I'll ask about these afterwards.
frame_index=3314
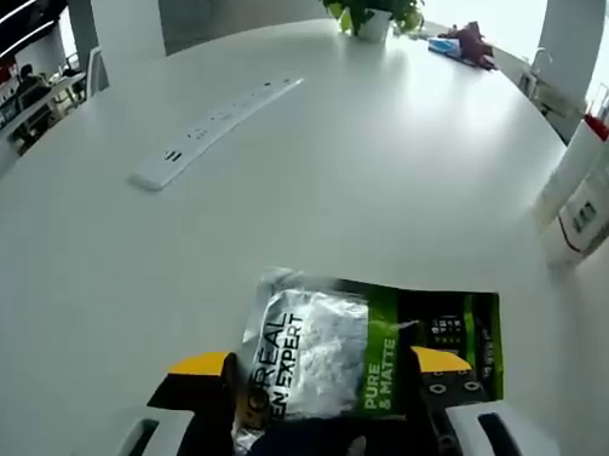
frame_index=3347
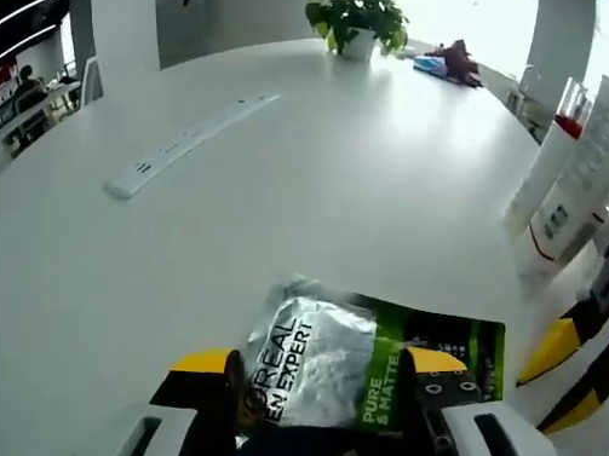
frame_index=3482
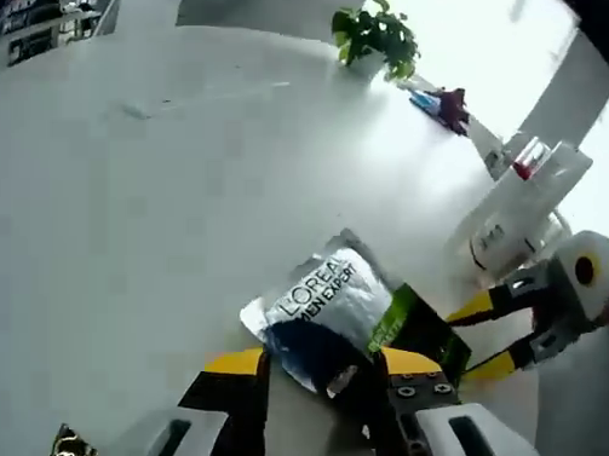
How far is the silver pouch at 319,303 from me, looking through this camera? 13.4 centimeters
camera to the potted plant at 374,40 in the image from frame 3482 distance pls 70.1 centimeters
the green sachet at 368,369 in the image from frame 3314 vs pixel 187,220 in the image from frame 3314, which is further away Pixel 187,220 in the image from frame 3314
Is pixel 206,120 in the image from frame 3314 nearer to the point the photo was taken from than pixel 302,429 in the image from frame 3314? No
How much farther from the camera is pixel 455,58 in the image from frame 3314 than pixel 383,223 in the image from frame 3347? 52.2 centimeters
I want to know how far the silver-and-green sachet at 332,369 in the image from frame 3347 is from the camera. 10.9 centimeters
